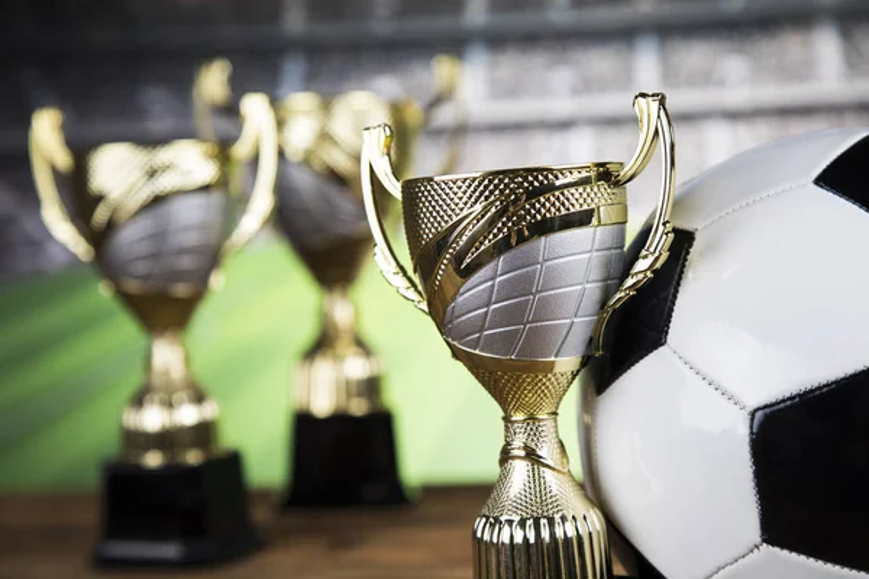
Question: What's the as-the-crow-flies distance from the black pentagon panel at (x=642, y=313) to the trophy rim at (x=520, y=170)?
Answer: 7.9 centimeters

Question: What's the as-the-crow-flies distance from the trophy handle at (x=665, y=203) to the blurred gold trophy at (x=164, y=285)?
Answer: 36.9 centimeters

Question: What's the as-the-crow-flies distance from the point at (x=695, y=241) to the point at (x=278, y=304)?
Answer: 73.4 centimeters

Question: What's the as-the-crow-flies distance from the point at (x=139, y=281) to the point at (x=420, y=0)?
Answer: 50.6 centimeters

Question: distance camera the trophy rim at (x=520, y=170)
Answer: 56.7 centimeters

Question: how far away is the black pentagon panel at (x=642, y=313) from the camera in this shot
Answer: 60.3 centimeters

